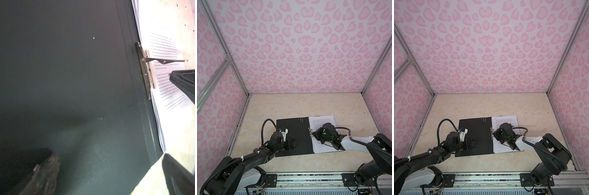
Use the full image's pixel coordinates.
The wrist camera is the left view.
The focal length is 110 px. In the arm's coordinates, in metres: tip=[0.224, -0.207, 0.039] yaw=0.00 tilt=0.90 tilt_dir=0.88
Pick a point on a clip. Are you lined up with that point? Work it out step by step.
Clip: at (163, 60)
Spot straight below the gripper: (90, 151)
Gap right in the image ≈ 0.177 m
Gap up in the image ≈ 0.154 m
Image right, in the arm's axes = (cos(yaw), sin(yaw)) = (cos(0.00), sin(0.00)) = (1.000, 0.000)
Image up, in the arm's axes = (-sin(yaw), cos(yaw)) = (0.000, 1.000)
Move = gap right · image right + gap up · image up = 0.177 · (1.000, 0.000) + 0.154 · (0.000, 1.000) = (0.177, 0.154) m
Target = tip + move = (0.224, -0.207) + (0.177, 0.154) = (0.401, -0.053) m
Length of the move = √(0.177² + 0.154²) = 0.235 m
Lined up (within 0.02 m)? 0.235 ≥ 0.02, so no
